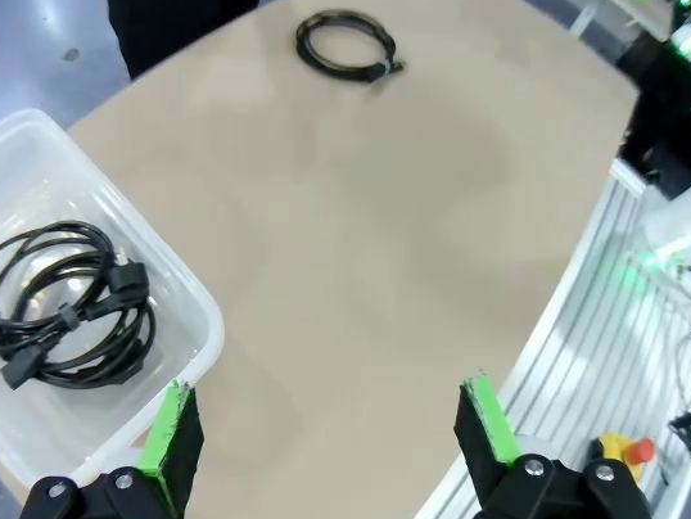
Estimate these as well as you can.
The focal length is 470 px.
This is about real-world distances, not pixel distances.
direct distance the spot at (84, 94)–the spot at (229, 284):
64 inches
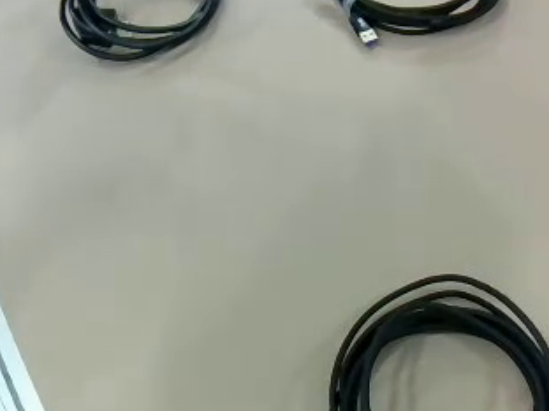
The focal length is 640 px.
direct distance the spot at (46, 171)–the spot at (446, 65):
13 inches
